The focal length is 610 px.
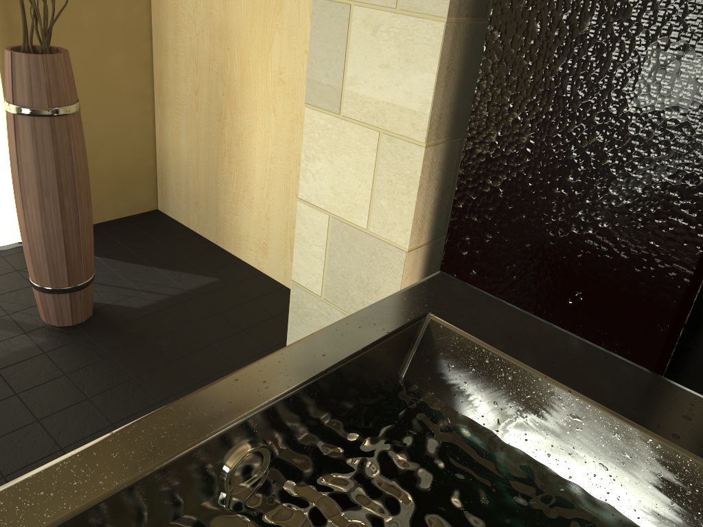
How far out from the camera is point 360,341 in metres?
1.06

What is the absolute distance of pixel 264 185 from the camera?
103 inches

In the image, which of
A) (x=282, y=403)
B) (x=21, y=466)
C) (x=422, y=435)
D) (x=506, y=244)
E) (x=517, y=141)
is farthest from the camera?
(x=21, y=466)

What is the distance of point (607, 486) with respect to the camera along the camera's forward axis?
947 millimetres

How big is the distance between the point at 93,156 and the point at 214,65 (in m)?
0.78

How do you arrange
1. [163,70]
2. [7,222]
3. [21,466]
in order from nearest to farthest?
[21,466] → [7,222] → [163,70]

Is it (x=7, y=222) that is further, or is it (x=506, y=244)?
(x=7, y=222)

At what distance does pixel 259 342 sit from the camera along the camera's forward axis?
90.8 inches

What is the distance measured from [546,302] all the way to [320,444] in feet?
2.48

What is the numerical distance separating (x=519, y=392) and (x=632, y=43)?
0.73 m

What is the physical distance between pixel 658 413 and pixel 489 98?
81 centimetres

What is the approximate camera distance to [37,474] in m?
0.74

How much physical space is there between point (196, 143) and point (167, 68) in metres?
0.38

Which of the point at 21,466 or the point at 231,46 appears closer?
the point at 21,466

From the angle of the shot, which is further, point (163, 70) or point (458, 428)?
point (163, 70)

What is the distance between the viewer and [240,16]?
7.98 feet

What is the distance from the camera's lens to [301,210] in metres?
1.99

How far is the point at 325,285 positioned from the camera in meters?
2.01

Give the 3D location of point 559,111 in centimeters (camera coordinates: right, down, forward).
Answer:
(46, -32, 135)

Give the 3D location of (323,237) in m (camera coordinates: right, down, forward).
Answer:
(-0.09, -0.06, 1.96)

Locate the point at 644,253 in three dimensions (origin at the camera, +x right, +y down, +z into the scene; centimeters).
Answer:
(63, 0, 130)

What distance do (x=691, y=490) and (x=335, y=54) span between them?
135 centimetres

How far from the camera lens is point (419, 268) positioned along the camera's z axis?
1.82 metres
